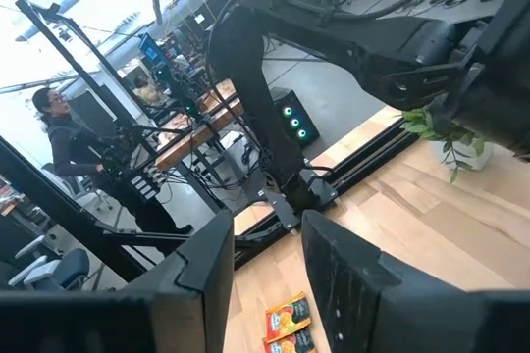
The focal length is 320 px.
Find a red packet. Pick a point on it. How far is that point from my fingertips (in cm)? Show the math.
Where the fingertips would meet: pixel (272, 229), depth ≈ 10.9 cm
Red packet: pixel (289, 315), depth ≈ 49.8 cm
Forward = object depth - fingertip depth = 49.8 - 10.9 = 38.9 cm
Right of the fingertips ≈ 6.4 cm
Down from the fingertips ≈ 20.2 cm
Distance = sqrt(forward^2 + right^2 + down^2) = sqrt(38.9^2 + 6.4^2 + 20.2^2) = 44.3 cm
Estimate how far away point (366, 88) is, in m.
0.30
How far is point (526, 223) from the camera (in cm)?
39.5
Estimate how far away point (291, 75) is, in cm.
478.9
